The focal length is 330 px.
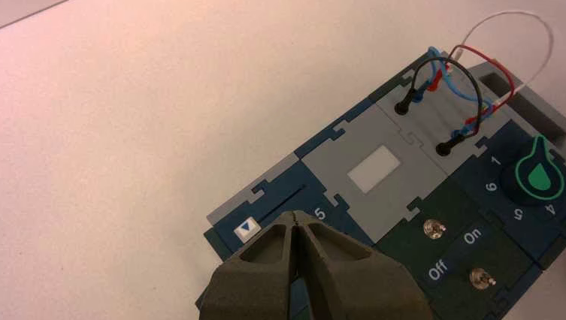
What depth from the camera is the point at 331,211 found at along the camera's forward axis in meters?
0.289

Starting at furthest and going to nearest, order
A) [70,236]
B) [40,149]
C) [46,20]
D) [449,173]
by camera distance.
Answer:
[46,20], [40,149], [70,236], [449,173]

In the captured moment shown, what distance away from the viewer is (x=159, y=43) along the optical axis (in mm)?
451

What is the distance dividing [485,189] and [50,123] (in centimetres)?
49.4

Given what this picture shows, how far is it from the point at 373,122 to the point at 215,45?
0.840 feet

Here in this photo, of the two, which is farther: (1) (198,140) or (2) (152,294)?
(1) (198,140)

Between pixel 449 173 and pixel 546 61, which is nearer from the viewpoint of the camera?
pixel 449 173

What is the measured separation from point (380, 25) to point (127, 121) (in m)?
0.379

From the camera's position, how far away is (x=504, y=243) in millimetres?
290

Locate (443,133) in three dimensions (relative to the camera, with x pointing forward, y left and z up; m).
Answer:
(0.326, -0.158, 0.026)

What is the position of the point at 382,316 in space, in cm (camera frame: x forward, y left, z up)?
(7.0, -2.1, -3.4)

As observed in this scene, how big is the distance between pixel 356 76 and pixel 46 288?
0.444 metres

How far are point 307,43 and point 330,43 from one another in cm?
3.2

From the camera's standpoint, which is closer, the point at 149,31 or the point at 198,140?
the point at 198,140

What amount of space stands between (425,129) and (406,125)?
1.9 centimetres

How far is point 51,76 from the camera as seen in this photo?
0.421 meters

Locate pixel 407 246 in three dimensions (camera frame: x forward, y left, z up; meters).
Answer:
(0.283, -0.107, -0.075)

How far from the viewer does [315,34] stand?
47.2 centimetres

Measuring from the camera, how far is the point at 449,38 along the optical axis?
48.5cm

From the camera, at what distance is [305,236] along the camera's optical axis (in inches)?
4.35

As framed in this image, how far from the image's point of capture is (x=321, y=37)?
1.546 feet

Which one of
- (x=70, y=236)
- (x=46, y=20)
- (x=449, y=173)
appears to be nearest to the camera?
(x=449, y=173)

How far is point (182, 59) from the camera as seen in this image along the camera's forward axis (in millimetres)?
443
